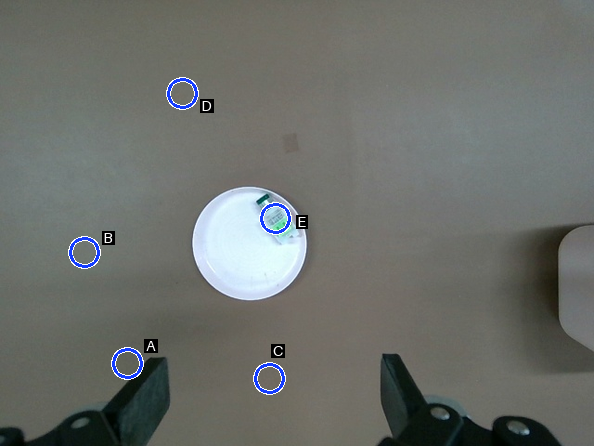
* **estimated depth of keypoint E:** 569 mm
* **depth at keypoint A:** 614 mm
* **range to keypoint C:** 617 mm
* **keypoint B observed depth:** 600 mm
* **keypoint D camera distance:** 582 mm
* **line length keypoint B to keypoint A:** 204 mm
